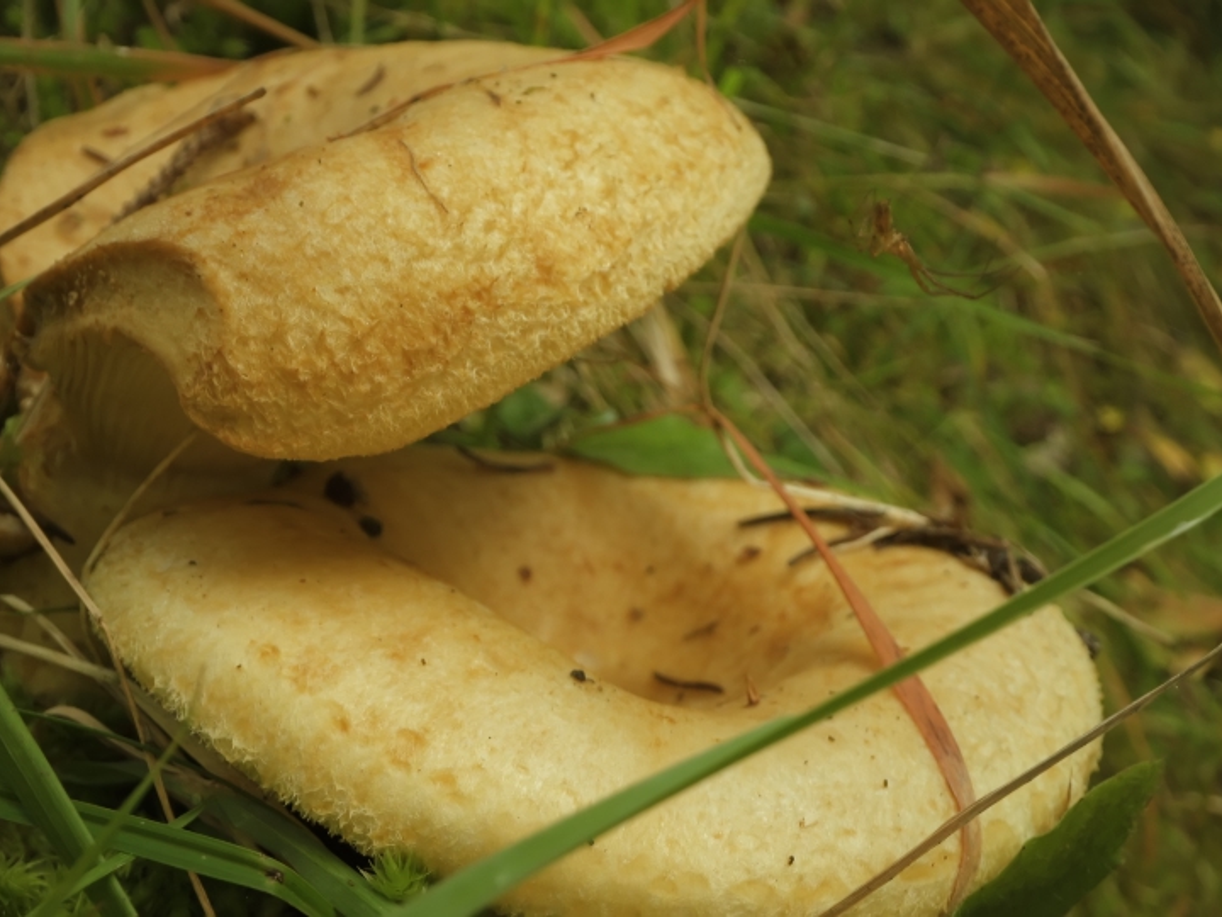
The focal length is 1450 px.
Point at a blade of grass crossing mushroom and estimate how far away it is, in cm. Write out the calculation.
Pixel: (886, 656)
Endpoints: (710, 408), (975, 873)
Apparent size = √((975 − 710)² + (873 − 408)²) = 535 px
True size ≈ 5.7 cm
Distance = focal length × true size ÷ apparent size = 1450 × 5.7 ÷ 535 = 15.4 cm
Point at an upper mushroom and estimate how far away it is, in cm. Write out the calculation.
Pixel: (394, 264)
Endpoints: (58, 386), (761, 141)
Apparent size = √((761 − 58)² + (386 − 141)²) = 744 px
True size ≈ 7.3 cm
Distance = focal length × true size ÷ apparent size = 1450 × 7.3 ÷ 744 = 14.2 cm
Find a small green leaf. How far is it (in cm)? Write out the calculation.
Pixel: (667, 449)
Endpoints: (566, 445), (817, 469)
Apparent size = √((817 − 566)² + (469 − 445)²) = 252 px
True size ≈ 3.6 cm
Distance = focal length × true size ÷ apparent size = 1450 × 3.6 ÷ 252 = 20.7 cm
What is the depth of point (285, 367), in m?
0.14
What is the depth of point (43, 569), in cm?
17.6
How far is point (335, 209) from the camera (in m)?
0.14
